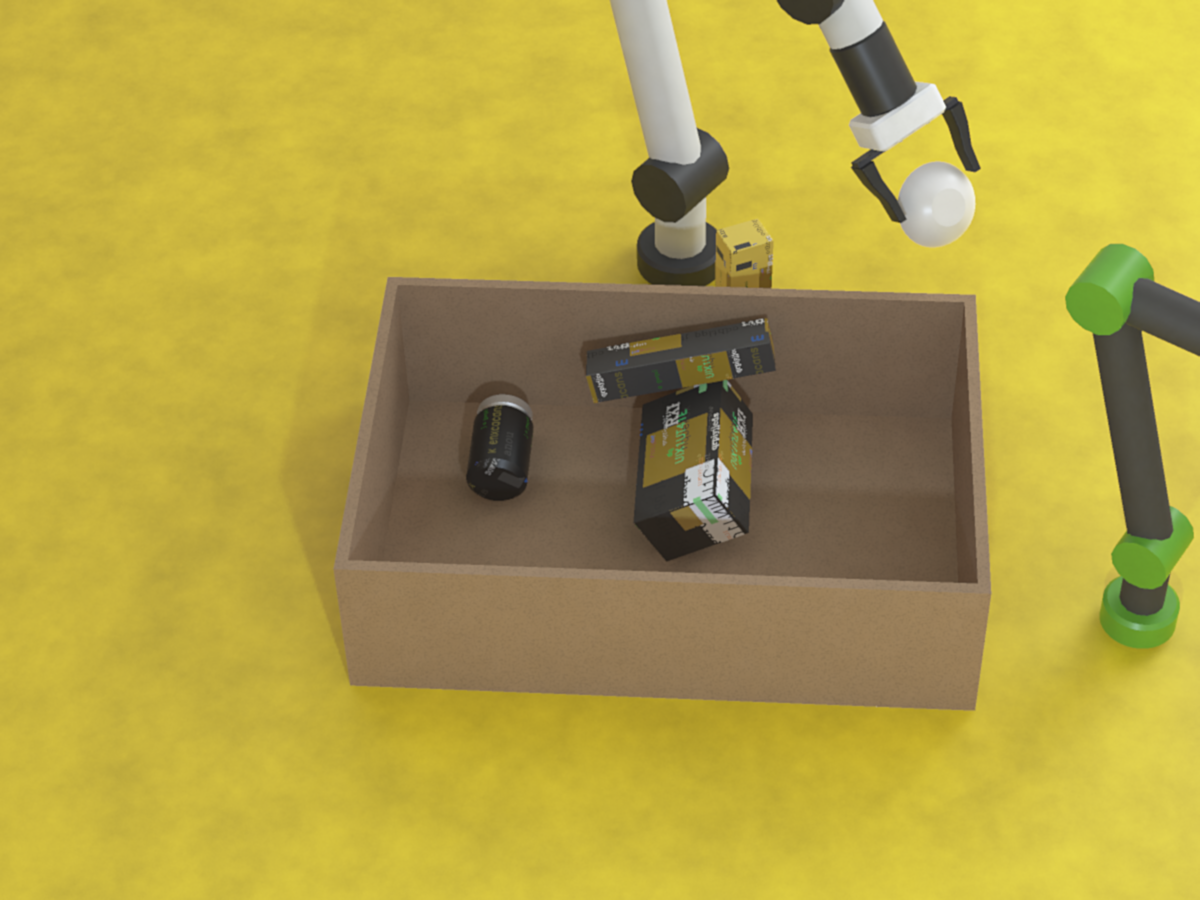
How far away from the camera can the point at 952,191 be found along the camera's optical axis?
2543mm

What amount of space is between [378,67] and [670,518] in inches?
35.17

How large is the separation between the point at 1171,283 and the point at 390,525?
92.0 centimetres

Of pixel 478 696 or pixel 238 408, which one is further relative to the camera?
pixel 238 408

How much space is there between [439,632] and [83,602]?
1.291 feet

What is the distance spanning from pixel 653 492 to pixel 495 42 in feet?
2.814

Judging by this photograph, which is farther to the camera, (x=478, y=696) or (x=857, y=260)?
(x=857, y=260)

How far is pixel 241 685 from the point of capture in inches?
97.19

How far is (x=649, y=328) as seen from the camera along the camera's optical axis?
103.64 inches

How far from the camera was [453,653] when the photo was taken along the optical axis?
7.940 feet

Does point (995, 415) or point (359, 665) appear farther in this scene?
point (995, 415)

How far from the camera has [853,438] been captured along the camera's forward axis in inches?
105.50

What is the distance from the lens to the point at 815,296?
8.489 feet

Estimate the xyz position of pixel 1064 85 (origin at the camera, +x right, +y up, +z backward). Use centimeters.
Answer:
(56.3, 44.1, -309.1)

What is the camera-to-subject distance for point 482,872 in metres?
2.312

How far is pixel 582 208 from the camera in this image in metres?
2.950

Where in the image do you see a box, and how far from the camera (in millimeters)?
(680,360), 2576 millimeters

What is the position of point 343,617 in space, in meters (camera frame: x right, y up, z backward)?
(-0.240, -0.157, -2.393)
